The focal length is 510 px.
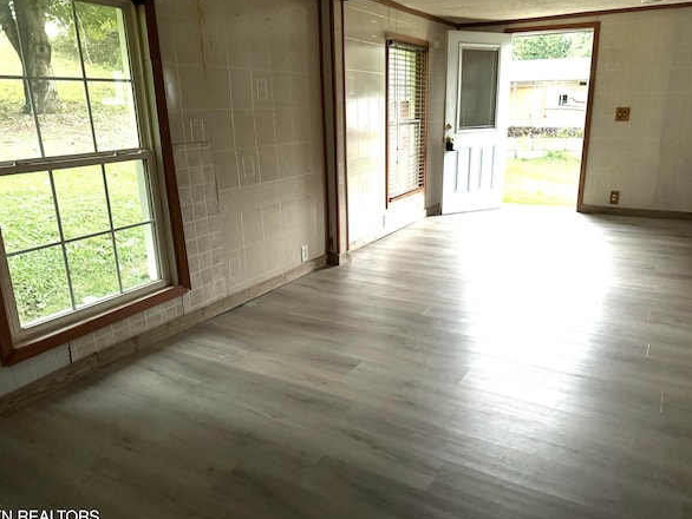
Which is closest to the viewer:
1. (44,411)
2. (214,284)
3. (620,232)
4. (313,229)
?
(44,411)

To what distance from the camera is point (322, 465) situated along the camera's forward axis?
1989mm

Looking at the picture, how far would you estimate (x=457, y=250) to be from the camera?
192 inches

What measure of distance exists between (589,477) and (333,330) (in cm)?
169

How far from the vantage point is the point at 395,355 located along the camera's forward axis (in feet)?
9.39

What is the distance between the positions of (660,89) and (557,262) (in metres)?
2.87

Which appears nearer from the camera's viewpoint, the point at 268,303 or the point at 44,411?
the point at 44,411

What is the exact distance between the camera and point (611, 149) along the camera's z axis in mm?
6060

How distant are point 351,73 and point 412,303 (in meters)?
2.19

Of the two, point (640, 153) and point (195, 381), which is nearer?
point (195, 381)

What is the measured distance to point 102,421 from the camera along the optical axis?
2.31 m

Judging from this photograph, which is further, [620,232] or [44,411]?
[620,232]

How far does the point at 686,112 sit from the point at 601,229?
166 cm

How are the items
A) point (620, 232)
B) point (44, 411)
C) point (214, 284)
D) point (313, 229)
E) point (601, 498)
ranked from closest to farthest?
1. point (601, 498)
2. point (44, 411)
3. point (214, 284)
4. point (313, 229)
5. point (620, 232)

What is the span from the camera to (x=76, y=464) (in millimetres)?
2033

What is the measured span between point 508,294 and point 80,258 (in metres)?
2.79

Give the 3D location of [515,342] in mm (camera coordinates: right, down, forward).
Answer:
(993, 487, 2976)

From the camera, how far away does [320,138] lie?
427 centimetres

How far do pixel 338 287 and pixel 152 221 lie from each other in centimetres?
149

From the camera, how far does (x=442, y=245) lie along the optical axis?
16.6 feet

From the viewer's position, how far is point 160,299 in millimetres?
3068

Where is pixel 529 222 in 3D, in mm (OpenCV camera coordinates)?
(2156, -436, 5959)

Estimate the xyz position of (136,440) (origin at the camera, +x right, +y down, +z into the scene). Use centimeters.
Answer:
(-88, 76, 217)
